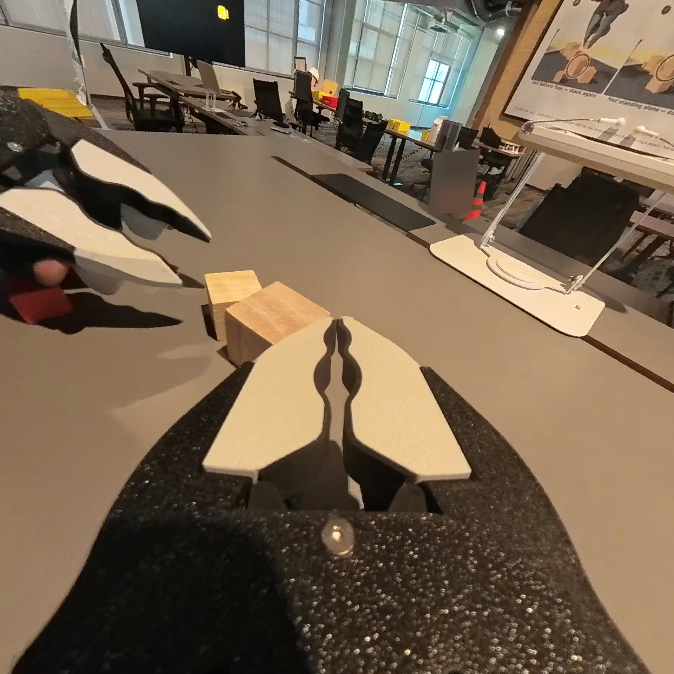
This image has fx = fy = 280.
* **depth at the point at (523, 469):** 0.063 m
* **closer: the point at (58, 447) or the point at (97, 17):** The point at (58, 447)
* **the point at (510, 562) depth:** 0.045 m
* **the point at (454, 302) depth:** 0.335 m
